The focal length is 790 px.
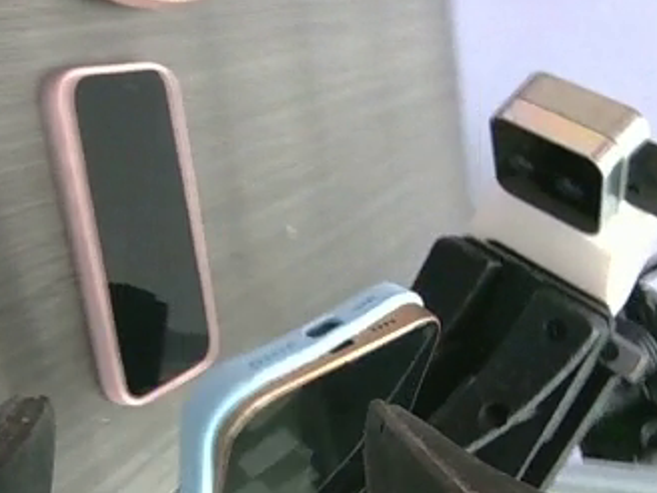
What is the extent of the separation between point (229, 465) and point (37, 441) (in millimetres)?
73

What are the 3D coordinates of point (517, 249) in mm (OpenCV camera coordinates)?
(65, 2, 285)

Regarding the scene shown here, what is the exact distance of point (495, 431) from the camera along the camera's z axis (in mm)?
248

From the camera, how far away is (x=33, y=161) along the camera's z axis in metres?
0.312

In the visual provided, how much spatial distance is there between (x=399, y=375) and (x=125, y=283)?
168 mm

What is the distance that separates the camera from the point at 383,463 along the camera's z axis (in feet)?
0.386

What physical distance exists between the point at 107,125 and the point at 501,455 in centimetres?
20.8

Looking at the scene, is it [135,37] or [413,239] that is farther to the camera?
[413,239]

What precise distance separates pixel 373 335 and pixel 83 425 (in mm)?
187

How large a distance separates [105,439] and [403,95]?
16.32 inches

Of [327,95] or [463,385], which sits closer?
[463,385]

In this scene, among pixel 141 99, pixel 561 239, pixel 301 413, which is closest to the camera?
pixel 301 413

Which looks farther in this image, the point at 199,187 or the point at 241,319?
the point at 241,319

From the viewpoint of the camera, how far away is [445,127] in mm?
751

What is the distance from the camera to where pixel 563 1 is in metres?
0.761

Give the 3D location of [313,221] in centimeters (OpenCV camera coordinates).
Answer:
(-1.1, -1.6, 52.3)

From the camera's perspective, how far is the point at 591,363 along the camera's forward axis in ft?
0.842

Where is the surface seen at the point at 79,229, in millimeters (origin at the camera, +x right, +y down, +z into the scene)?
(-105, -7, 322)

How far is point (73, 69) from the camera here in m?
0.320

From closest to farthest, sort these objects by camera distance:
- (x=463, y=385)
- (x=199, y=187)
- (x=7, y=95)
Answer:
(x=463, y=385) < (x=7, y=95) < (x=199, y=187)

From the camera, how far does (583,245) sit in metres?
0.272

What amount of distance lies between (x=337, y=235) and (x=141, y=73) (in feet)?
0.746

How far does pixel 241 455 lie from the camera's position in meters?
0.181
